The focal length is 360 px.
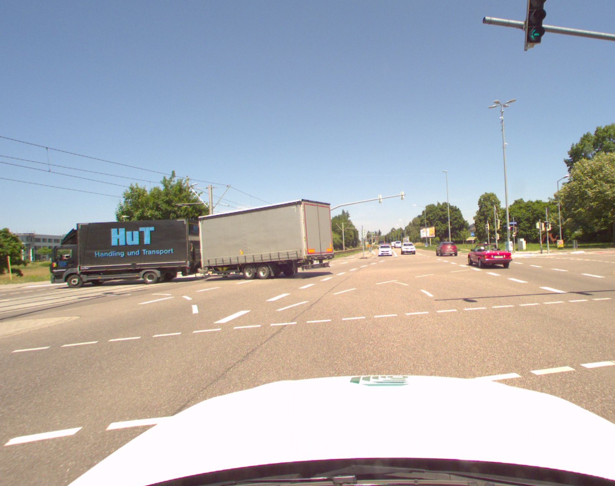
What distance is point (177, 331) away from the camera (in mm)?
7443

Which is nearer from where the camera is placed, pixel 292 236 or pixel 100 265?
pixel 292 236

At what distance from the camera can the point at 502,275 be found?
13941 mm

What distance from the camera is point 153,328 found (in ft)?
27.1

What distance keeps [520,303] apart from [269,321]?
5781 millimetres

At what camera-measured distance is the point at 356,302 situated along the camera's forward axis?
928cm

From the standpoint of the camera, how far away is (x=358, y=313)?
7.88 m

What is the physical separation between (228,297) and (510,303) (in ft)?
28.4

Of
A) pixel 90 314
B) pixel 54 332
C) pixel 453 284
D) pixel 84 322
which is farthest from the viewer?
pixel 453 284

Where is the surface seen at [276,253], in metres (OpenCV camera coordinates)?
(-1.41, 0.53, 18.80)

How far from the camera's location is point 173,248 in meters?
23.1

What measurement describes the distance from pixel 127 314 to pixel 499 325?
9074 millimetres

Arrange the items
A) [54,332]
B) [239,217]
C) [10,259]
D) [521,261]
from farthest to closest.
[10,259] > [521,261] > [239,217] > [54,332]

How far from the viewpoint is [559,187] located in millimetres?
38436

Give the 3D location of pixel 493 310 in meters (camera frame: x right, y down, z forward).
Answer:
(3.98, 1.44, 7.10)

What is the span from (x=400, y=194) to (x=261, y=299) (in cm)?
2707

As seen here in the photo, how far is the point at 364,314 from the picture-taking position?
7.63m

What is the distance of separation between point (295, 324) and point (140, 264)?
18.0 metres

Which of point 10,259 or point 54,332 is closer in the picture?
point 54,332

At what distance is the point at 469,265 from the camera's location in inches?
788

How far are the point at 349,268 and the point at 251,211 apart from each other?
7.67 m

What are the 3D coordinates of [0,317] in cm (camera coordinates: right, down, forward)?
(-900, 221, 1277)

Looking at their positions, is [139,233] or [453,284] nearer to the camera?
[453,284]
